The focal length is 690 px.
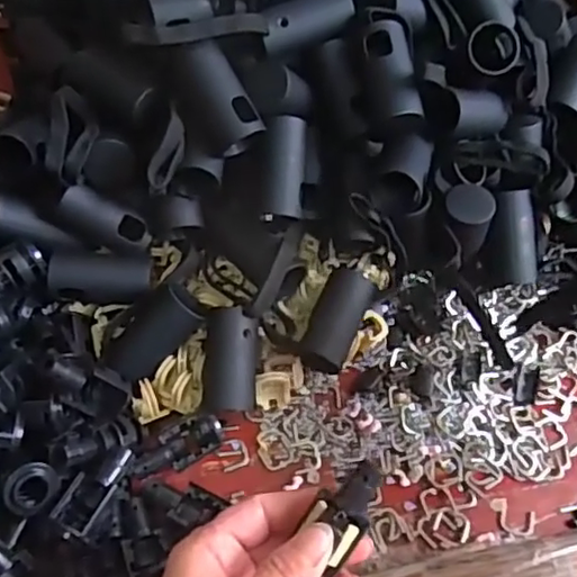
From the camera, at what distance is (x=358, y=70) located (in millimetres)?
415

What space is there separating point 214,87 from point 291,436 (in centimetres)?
21.1

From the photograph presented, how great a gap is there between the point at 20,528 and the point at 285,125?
268mm

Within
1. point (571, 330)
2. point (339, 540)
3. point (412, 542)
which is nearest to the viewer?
point (339, 540)

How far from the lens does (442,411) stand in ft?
1.40

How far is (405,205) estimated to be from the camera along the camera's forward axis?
0.43 m

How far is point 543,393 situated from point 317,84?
24.4cm

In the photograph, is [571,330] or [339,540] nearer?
[339,540]

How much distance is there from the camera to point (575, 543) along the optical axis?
373 mm

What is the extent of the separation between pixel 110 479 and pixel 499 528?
0.715 ft

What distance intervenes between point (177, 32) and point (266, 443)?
0.24 metres

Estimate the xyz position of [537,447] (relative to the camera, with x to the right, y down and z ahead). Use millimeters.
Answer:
(152, 97, 418)

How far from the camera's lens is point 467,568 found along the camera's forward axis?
362 mm

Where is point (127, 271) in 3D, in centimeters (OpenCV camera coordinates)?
(-10.0, -1.0, 42.5)

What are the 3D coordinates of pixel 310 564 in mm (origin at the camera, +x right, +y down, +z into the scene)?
(9, 108, 269)

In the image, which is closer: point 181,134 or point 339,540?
point 339,540

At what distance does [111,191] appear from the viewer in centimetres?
43.1

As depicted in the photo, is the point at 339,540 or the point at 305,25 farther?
the point at 305,25

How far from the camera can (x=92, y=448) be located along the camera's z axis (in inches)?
14.41

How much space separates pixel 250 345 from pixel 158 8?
0.673ft

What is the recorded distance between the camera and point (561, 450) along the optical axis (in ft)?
1.38

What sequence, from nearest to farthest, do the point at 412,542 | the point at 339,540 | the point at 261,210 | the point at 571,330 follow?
the point at 339,540 < the point at 412,542 < the point at 261,210 < the point at 571,330

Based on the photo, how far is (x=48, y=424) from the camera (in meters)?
0.37
